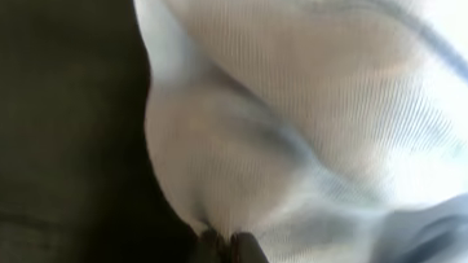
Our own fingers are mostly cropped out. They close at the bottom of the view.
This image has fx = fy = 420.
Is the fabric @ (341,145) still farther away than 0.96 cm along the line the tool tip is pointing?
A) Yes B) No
A
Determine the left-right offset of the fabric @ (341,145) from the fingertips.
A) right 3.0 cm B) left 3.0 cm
A
